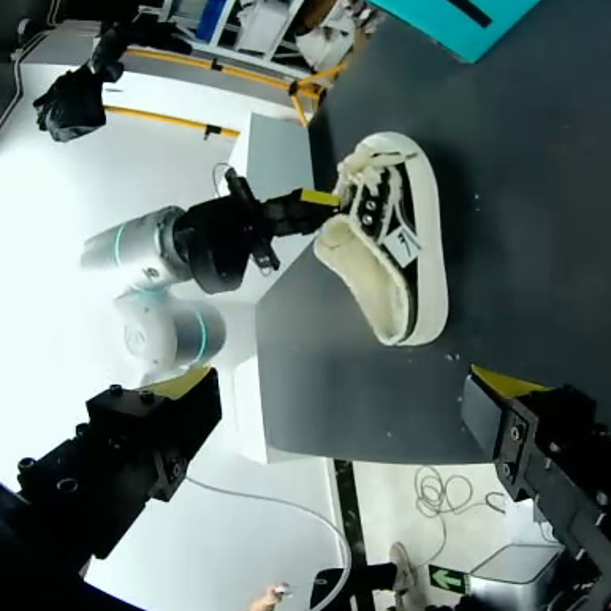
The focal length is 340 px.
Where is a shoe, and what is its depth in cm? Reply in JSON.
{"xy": [382, 246], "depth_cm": 30.4}
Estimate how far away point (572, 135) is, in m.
0.219
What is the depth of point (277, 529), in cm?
126.8
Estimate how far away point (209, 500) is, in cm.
118.4
